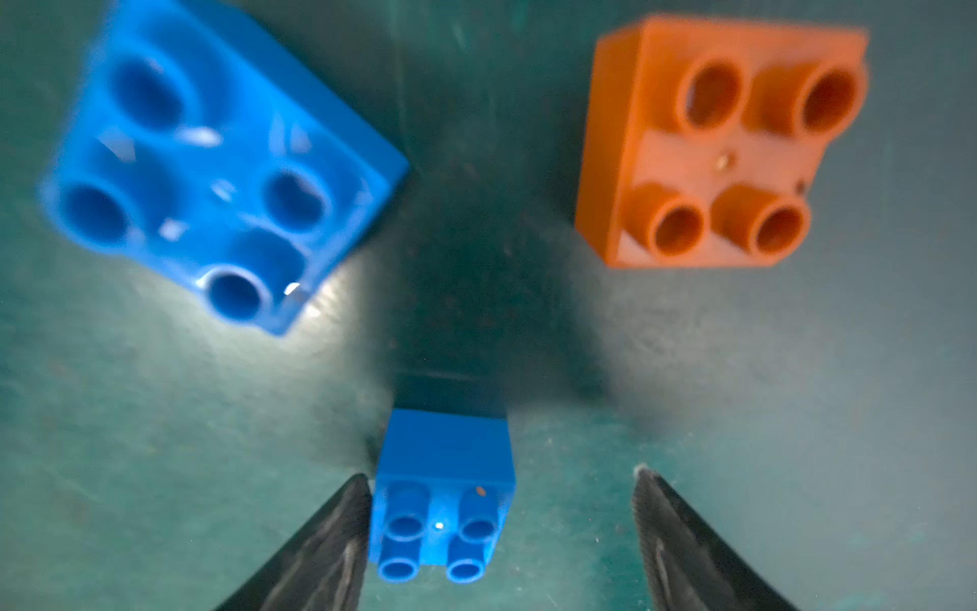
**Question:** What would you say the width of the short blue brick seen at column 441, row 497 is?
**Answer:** It measures about 3.1 centimetres.

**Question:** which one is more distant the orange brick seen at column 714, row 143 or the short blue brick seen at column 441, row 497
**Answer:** The short blue brick, it's more distant.

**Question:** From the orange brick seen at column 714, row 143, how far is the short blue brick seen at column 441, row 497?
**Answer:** It comes to 8.4 centimetres.

